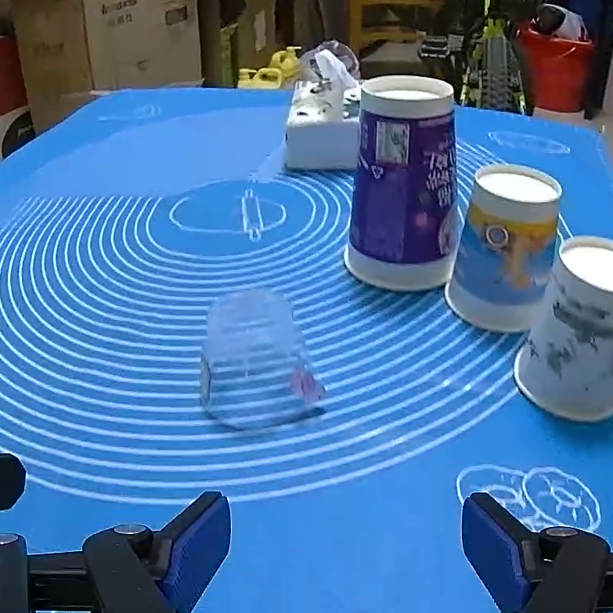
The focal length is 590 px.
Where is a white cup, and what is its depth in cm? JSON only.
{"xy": [506, 249], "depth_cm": 31.7}
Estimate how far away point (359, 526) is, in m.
0.250
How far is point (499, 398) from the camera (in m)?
0.308
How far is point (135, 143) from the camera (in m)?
0.576
